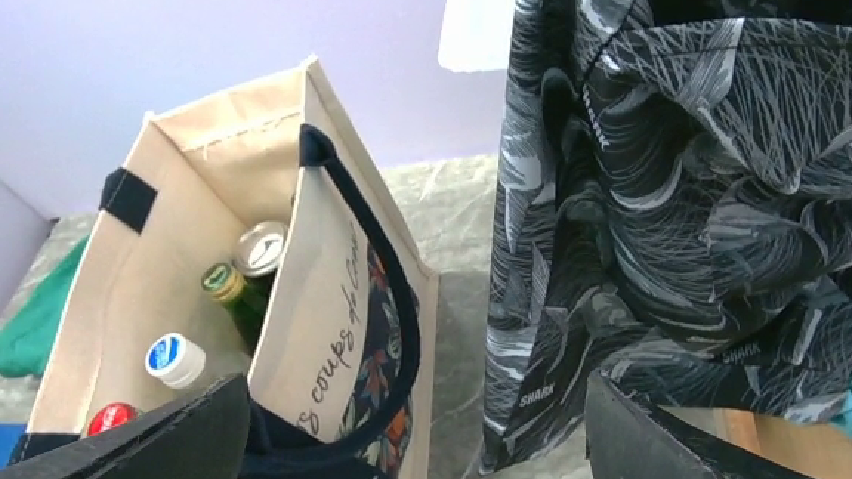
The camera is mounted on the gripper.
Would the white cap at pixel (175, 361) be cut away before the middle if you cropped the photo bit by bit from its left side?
Yes.

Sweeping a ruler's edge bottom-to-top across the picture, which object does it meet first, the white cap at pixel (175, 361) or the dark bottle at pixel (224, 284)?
The white cap.

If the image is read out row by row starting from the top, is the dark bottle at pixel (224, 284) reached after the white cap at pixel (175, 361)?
No.

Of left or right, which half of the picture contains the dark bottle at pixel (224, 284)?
Left.

